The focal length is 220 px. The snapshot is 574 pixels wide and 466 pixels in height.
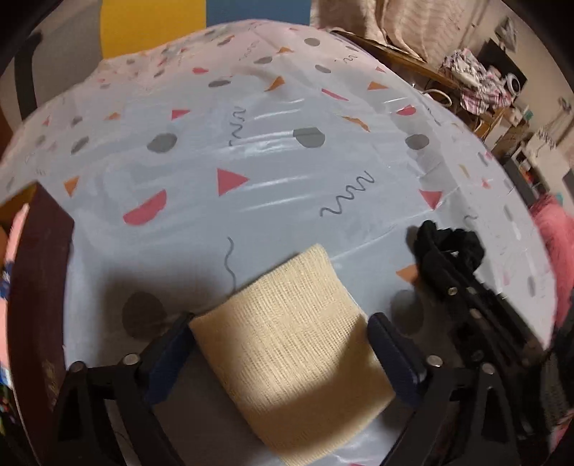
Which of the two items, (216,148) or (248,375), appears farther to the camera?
(216,148)

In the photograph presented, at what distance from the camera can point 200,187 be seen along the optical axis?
150 mm

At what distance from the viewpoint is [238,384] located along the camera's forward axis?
0.091 metres

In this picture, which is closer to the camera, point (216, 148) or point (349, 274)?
point (349, 274)

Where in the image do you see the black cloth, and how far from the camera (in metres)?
[448,247], 0.126 metres

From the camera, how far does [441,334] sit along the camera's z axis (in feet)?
0.400

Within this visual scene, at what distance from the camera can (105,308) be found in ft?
0.338

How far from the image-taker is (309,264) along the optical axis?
12.2cm

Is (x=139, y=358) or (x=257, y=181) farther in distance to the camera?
(x=257, y=181)

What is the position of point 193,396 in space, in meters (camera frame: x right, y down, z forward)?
(-0.047, 0.078, 0.092)

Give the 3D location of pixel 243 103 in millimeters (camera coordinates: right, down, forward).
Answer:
(-43, -162, 202)

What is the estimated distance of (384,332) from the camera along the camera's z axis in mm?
90

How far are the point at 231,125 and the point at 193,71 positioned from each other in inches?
9.94

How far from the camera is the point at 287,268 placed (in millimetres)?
118

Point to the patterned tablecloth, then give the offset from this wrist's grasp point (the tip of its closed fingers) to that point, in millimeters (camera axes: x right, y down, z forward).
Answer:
[280,172], offset (-1, -95, 33)

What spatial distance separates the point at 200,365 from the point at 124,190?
0.144 meters

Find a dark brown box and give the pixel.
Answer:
[40, 287]

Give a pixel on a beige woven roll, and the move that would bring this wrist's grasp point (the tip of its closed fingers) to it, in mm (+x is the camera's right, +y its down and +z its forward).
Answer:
(294, 355), offset (6, 17, -31)

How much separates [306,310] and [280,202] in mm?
78

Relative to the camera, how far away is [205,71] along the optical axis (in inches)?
10.85

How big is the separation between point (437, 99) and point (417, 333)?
106.5cm
